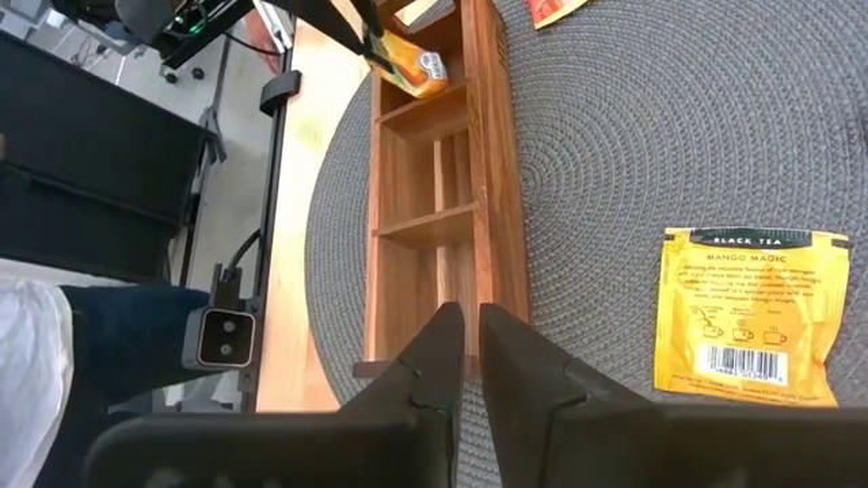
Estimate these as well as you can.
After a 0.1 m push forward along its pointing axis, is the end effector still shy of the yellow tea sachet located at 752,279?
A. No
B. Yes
A
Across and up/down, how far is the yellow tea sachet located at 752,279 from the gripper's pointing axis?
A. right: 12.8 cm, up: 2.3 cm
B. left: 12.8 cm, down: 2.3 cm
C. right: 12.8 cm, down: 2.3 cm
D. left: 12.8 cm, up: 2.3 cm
C
